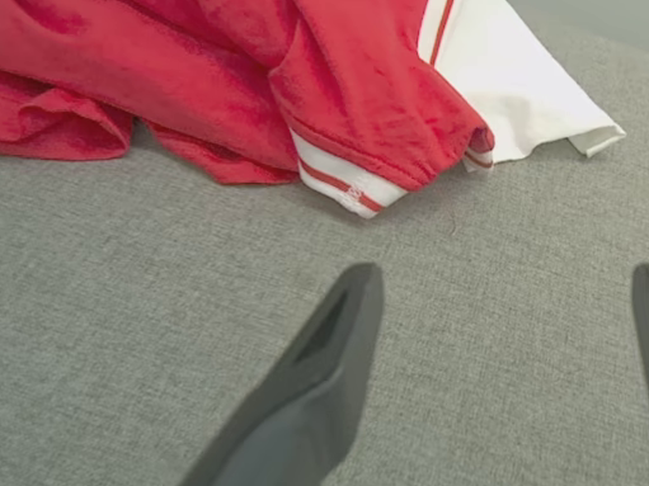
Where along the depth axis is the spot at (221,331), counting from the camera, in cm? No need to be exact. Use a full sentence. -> Along the camera's viewing axis, the spot at (221,331) is 21 cm out.
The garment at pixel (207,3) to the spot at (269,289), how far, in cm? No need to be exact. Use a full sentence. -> Going straight from the garment at pixel (207,3) to the spot at (269,289) covers 11 cm.
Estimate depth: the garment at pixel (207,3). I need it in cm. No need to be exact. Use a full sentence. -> The z-distance from the camera to the garment at pixel (207,3) is 24 cm.
